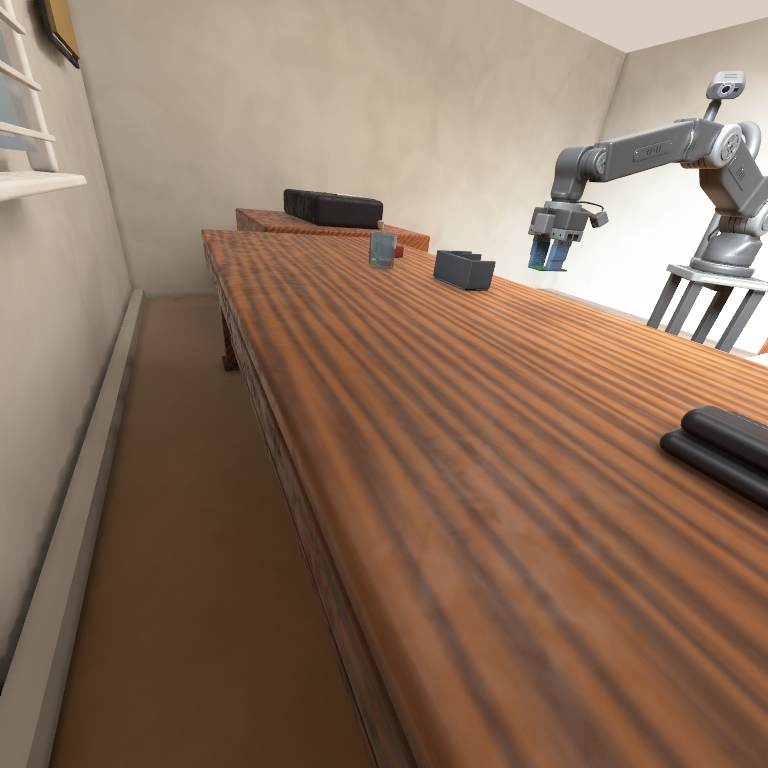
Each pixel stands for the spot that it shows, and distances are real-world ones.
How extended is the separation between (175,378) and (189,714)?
5.195 ft

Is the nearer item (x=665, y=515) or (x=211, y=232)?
(x=665, y=515)

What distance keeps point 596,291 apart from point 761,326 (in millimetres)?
1701

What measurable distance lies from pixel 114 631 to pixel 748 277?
184.2cm

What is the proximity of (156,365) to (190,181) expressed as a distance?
1.725 meters

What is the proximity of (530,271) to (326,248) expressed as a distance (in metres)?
4.224

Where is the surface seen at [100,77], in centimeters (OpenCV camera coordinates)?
(-189.9, -205.3, 238.0)

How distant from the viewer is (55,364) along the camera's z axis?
4.012ft

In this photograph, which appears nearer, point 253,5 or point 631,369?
point 631,369

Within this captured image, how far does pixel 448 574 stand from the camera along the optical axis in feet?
0.890

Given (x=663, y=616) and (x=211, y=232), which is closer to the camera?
(x=663, y=616)

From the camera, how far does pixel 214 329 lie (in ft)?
8.591

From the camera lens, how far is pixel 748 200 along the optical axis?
0.837m

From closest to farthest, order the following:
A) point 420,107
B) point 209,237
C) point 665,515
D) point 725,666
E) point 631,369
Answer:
point 725,666 < point 665,515 < point 631,369 < point 209,237 < point 420,107

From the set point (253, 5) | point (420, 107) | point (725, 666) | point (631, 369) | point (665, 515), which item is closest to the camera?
point (725, 666)

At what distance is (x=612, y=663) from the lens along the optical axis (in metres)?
0.228

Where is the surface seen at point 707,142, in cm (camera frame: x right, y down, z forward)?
(63.9, -47.7, 70.2)

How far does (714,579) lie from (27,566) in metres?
1.320

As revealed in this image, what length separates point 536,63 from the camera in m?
3.674

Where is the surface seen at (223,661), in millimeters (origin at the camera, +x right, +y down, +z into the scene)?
(-380, 657, 841)

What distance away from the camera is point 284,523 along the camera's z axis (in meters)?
1.197

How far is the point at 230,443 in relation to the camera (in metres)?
1.526

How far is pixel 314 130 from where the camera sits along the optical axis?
3068 millimetres
